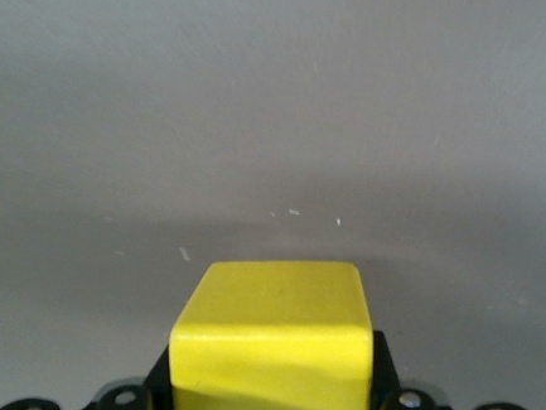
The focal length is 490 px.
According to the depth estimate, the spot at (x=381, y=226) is 21.7 cm from the camera.
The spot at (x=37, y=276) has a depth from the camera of 23.8 cm.
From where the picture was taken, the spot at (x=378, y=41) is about 19.8 cm away.
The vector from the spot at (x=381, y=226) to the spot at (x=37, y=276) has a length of 16.1 cm.
